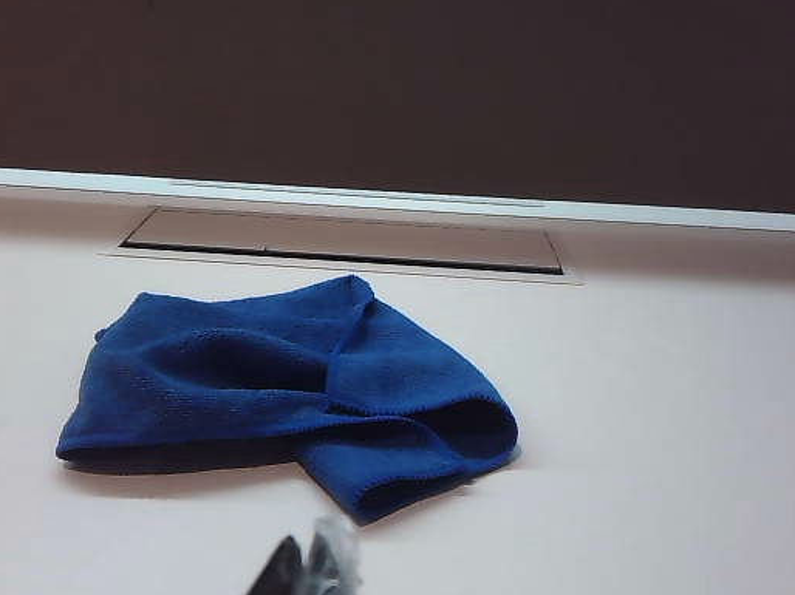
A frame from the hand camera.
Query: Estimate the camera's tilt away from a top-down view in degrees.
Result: 63
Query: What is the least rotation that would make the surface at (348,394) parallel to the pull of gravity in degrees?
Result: 66
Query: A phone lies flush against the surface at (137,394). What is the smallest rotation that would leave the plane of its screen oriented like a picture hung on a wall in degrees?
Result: 39
